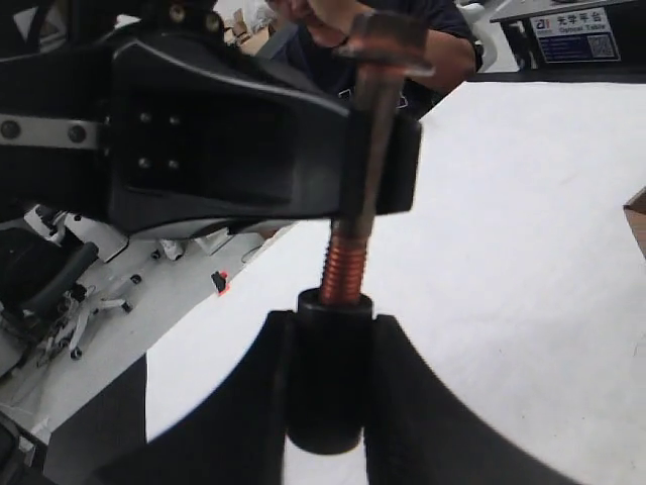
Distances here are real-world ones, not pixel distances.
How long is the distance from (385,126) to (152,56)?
5.7 cm

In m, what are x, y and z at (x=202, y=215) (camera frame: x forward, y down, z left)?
(0.134, -0.001, 0.034)

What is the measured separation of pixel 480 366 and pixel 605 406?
8.6 cm

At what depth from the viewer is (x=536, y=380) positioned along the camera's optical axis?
32.0cm

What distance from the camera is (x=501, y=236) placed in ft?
1.472

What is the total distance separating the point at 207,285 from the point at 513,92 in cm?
264.5

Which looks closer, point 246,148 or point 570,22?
point 246,148

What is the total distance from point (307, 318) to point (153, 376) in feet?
1.925

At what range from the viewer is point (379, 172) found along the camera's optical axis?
0.104m

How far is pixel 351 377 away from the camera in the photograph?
0.107 meters

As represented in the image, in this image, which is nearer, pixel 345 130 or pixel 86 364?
pixel 345 130

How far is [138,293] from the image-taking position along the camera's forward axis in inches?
143.68

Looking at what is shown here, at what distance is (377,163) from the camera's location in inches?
4.05

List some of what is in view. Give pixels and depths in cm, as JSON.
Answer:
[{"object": "black sleeve", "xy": [326, 373], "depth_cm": 10.7}]

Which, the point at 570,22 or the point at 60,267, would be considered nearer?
the point at 570,22

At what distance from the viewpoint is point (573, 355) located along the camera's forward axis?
1.046ft

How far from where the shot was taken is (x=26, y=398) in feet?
10.903

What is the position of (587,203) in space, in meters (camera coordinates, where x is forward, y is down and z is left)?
(0.417, -0.015, -0.217)
